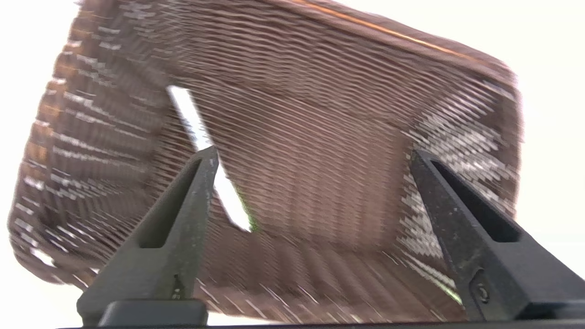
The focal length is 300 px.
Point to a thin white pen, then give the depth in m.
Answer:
[188,112], 0.263 m

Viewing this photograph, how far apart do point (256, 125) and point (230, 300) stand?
0.16 m

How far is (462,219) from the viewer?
85 mm

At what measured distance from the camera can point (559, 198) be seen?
33.3cm

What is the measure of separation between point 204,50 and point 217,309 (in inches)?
7.82

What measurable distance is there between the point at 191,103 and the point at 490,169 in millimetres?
249

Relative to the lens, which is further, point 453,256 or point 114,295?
point 453,256

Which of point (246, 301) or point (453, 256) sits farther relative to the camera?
point (246, 301)

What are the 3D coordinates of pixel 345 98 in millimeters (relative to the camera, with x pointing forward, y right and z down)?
(275, 50, -64)

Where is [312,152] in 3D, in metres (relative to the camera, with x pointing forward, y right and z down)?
(0.278, 0.020, -0.013)

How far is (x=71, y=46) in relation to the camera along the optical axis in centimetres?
16.5

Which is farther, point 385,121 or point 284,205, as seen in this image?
point 385,121

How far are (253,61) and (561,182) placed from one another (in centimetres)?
37.1

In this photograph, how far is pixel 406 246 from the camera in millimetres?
259

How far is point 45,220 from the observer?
0.15m

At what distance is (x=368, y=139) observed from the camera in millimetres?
291

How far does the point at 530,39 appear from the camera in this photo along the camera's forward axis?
367 millimetres

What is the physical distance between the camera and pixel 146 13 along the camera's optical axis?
0.20m
